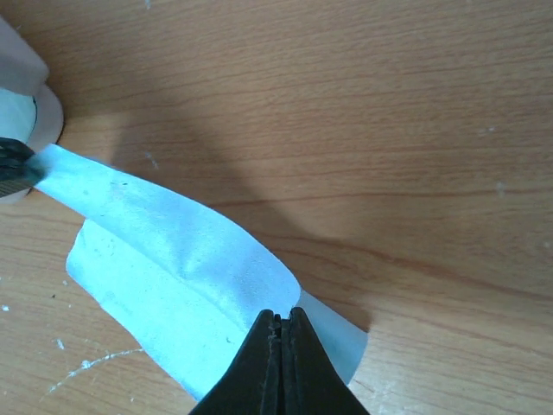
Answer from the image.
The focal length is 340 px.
Q1. Okay, how far behind the point at 245,46 does the point at 50,92 sit?
A1. 0.034 m

Q2. Could you check which is nearer to the camera, the point at 104,22 or the point at 231,98?
A2. the point at 231,98

Q3. Please report the distance between the lens and the point at 80,256.
A3. 0.174 m

Q4. How far does the point at 368,320 lie from the point of view of this shot?
A4. 0.125 m

Q5. Report the depth value at the point at 416,215.
A5. 0.117 m

Q6. What is the Euclidean distance between the point at 80,256 and the point at 416,215?
A6. 0.162 m

